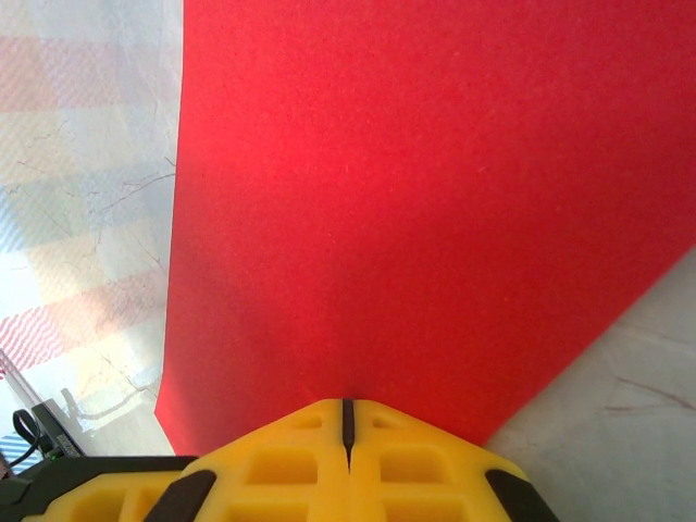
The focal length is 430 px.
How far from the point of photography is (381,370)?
84mm

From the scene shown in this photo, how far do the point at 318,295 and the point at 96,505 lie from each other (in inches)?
2.86

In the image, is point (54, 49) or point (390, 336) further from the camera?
point (54, 49)

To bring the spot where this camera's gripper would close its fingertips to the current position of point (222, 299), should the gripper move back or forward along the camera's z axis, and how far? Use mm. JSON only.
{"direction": "forward", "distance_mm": 23}

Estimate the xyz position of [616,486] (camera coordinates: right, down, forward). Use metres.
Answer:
(0.039, 0.032, 0.060)

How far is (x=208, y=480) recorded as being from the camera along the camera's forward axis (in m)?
0.060

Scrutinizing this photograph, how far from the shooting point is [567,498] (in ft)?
0.217

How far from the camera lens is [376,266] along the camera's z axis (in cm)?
7.7

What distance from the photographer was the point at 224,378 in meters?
0.131

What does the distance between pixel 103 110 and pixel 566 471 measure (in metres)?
0.147

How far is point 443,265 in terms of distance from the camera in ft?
0.223

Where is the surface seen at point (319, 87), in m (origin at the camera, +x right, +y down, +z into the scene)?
(-0.004, -0.030, 0.072)

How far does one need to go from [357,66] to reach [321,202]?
0.025m

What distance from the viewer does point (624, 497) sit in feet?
0.197

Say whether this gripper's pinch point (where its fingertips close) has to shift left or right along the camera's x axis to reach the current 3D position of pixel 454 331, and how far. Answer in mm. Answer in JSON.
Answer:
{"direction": "right", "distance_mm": 17}

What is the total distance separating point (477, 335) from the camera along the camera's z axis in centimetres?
6.8

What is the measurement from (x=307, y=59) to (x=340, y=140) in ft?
0.048

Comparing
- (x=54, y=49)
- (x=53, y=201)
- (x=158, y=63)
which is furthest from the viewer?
(x=53, y=201)

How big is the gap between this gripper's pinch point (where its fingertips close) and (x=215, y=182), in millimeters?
63

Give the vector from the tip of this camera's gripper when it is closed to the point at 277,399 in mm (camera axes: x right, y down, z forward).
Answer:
(-19, 2, 21)

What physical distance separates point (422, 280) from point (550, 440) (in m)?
0.031

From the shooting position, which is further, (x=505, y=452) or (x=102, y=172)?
(x=102, y=172)

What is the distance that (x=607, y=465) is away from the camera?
60 mm

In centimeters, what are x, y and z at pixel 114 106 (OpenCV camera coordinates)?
(-6.6, -4.5, 12.3)

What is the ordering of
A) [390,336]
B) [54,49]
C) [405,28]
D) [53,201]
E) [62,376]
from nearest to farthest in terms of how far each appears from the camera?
1. [405,28]
2. [390,336]
3. [54,49]
4. [53,201]
5. [62,376]

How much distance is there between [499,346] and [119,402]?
22.9 cm

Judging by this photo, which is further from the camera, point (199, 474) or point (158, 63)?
point (158, 63)
